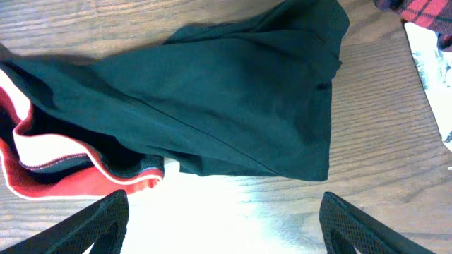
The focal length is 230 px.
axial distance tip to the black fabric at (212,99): 153 millimetres
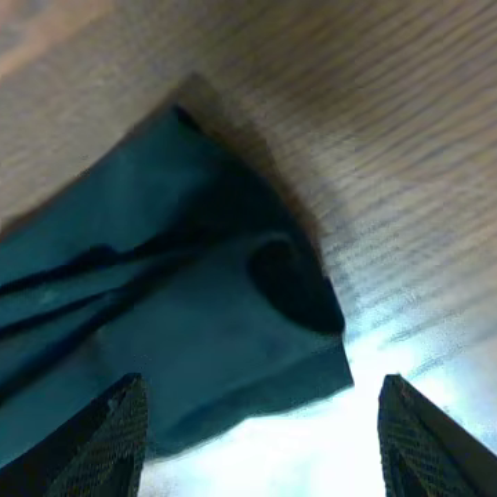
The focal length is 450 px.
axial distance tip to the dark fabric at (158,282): 73 millimetres
